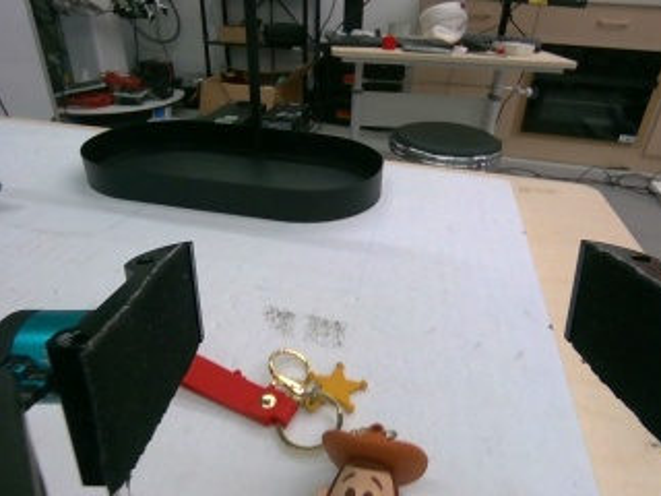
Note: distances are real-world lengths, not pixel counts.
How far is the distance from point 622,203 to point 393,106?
1183mm

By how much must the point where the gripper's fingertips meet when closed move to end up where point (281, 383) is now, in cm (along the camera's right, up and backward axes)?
(-3.4, -5.9, -10.5)

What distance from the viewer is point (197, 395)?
21.8cm

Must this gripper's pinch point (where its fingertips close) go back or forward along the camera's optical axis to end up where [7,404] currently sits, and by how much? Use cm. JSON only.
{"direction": "back", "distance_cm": 5.9}

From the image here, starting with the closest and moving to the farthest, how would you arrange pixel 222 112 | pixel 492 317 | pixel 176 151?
pixel 492 317 → pixel 176 151 → pixel 222 112

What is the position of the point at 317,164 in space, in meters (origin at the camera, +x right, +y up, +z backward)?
(-0.014, 0.092, -0.494)

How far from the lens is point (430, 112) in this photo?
1939mm

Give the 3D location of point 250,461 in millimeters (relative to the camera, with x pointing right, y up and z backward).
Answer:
(-33, -90, -189)

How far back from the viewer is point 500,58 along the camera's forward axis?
1.428 meters

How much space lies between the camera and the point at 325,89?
2889mm

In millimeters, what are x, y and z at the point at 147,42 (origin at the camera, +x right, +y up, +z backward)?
(-1314, 1482, -3231)

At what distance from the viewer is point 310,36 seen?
296.5 cm

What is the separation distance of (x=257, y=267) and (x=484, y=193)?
0.254m

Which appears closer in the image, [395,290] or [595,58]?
[395,290]

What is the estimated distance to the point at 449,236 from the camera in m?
0.365

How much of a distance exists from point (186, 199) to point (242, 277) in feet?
0.394

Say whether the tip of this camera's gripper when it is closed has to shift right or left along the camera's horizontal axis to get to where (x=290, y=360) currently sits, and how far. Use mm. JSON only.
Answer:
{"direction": "left", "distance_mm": 32}

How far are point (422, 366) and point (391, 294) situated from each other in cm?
6.5

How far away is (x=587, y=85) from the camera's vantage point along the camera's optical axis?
2320mm

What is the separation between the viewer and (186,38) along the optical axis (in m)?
3.164

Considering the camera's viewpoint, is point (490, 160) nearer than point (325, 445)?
No

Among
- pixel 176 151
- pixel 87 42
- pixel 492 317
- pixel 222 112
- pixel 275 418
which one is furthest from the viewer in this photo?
pixel 87 42

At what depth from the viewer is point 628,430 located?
22.6 centimetres

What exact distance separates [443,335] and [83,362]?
226mm

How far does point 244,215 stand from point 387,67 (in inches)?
96.04

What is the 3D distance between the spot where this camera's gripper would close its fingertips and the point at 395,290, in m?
0.190

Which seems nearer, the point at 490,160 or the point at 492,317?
the point at 492,317
